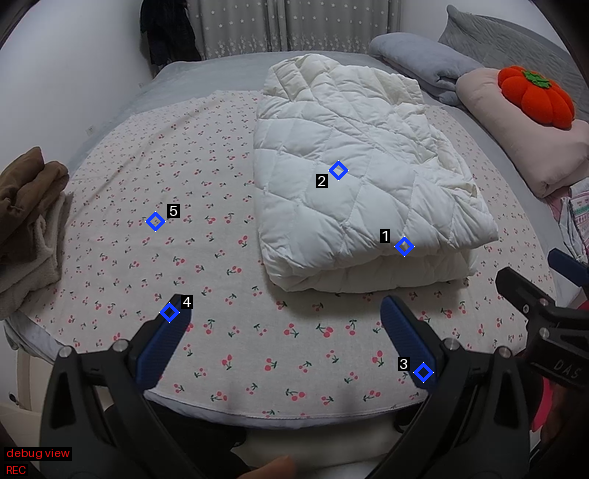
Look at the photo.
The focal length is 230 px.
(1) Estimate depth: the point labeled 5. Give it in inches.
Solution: roughly 11.6 in
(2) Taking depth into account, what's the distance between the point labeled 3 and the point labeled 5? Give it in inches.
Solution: roughly 13.5 in
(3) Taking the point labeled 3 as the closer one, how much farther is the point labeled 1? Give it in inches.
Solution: roughly 3.7 in
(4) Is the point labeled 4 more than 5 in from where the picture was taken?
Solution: no
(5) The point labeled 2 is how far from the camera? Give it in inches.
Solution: roughly 7.5 in
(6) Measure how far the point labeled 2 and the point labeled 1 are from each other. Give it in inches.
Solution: roughly 3.4 in
